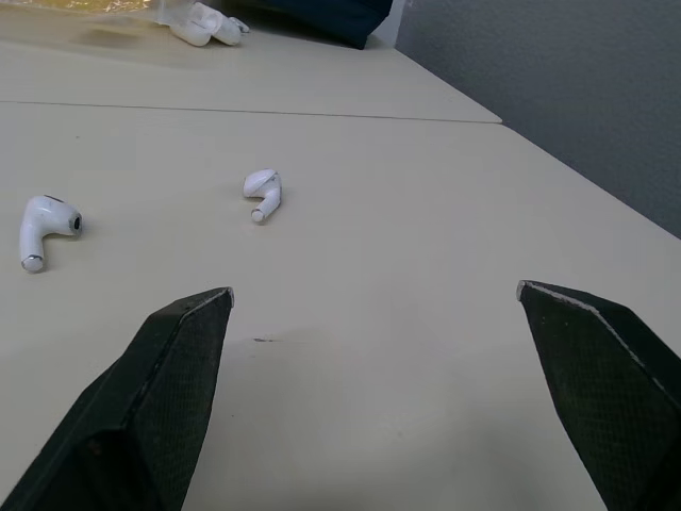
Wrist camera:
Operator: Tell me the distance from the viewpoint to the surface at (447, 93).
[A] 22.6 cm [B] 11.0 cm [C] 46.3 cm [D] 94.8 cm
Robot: [C]
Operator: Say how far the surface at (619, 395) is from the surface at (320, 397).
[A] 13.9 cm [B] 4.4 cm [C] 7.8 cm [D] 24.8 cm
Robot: [C]
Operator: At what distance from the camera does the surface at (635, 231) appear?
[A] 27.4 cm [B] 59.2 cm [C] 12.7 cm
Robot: [A]
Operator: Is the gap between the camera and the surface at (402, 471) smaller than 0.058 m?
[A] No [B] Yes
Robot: [A]
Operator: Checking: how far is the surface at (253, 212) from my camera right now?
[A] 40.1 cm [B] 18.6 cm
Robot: [B]
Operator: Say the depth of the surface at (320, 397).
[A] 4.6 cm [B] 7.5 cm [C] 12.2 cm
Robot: [C]
